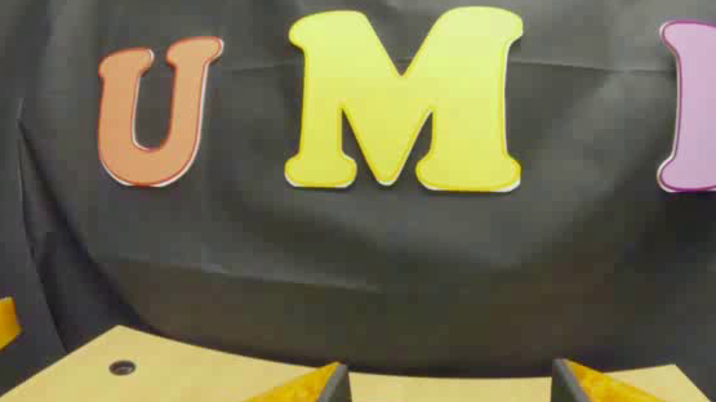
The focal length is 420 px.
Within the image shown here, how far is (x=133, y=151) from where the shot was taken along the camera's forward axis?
700mm

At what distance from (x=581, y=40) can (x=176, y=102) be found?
26.83 inches

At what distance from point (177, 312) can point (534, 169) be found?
70.4 cm

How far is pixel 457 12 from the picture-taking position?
22.27 inches

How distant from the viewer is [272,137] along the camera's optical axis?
2.126 ft

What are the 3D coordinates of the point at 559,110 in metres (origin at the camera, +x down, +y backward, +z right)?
(-0.154, -0.540, 0.288)

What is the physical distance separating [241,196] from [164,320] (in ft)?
1.171

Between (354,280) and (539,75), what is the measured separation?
1.491 feet

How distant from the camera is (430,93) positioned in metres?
0.585

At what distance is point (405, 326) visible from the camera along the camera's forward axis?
0.639 m

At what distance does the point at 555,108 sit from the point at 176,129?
0.624 m

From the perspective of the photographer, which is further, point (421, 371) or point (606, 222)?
point (421, 371)

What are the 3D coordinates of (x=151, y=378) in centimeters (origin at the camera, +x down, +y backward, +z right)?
(33.8, -59.8, -38.1)

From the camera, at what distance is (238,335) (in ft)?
2.338

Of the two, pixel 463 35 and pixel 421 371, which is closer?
pixel 463 35

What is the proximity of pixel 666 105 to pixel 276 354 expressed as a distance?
81.6cm

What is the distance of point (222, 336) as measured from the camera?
0.721m

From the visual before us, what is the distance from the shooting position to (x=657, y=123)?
1.620ft

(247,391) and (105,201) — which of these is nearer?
(247,391)

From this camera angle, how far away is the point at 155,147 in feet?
2.259

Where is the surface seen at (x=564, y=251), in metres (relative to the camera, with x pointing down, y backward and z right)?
(0.088, -0.558, 0.304)
